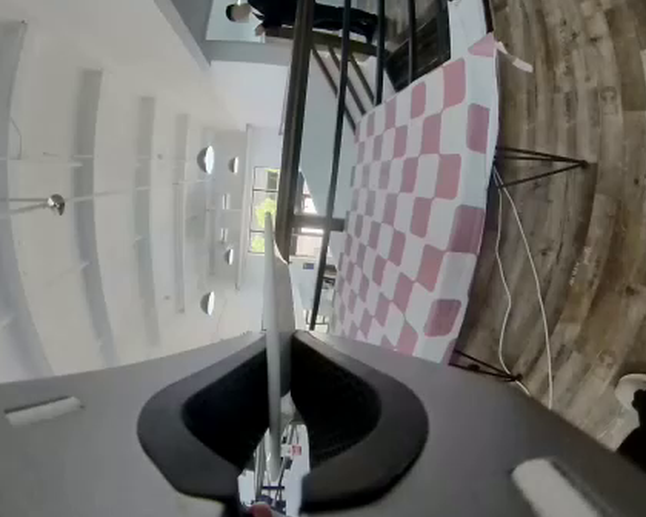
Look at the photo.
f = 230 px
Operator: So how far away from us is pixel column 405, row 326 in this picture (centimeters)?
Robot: 53.0cm
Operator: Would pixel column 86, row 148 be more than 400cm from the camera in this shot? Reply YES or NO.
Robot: NO
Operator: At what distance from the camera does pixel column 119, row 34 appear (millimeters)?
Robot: 1066mm
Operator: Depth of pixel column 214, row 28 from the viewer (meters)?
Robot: 2.238m
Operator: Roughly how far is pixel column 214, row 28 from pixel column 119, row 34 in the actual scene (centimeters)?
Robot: 185.0cm
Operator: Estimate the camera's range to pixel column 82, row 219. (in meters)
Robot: 2.234m
